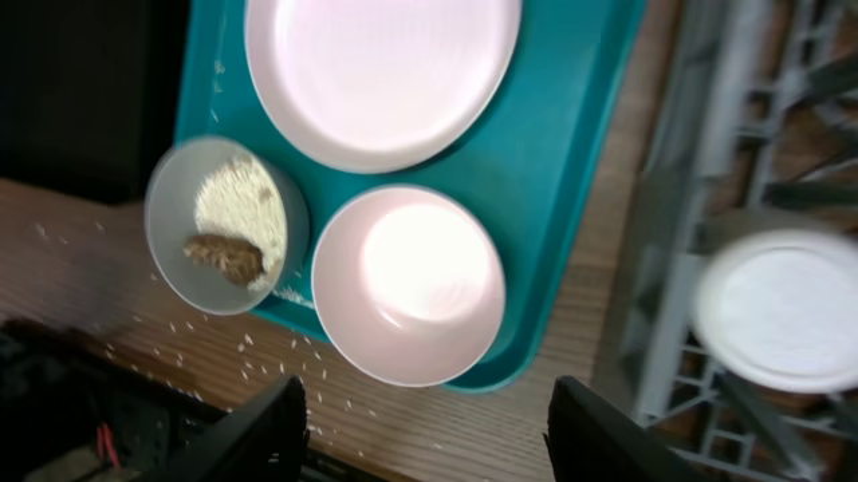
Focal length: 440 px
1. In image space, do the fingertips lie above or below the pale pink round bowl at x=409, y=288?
Below.
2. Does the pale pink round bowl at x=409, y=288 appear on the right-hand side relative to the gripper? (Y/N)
N.
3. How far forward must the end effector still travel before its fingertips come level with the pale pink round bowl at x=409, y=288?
0.183 m.
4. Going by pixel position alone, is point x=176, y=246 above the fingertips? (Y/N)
Y.
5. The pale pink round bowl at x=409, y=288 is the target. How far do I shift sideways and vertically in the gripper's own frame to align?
Left 0.012 m; down 0.082 m.
